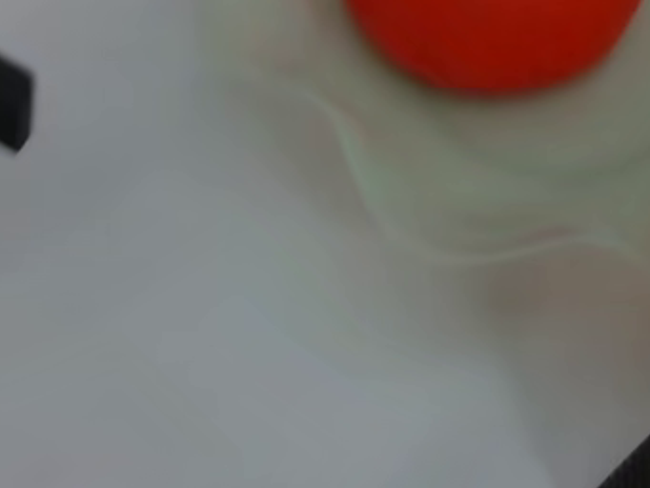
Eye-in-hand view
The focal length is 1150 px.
[request] How far away from the viewer does the spot at (460, 408) sit? Reply in plain English.
[reply] The spot at (460, 408) sits about 30.3 cm away.
[request] How far away does the plate at (626, 225) sit from the point where this was shot? Reply in plain English.
[reply] It's roughly 33.0 cm from the lens.
[request] Now find how far the spot at (631, 269) is from the plate at (626, 225). Reply in plain English.
[reply] About 1.3 cm, straight-line.
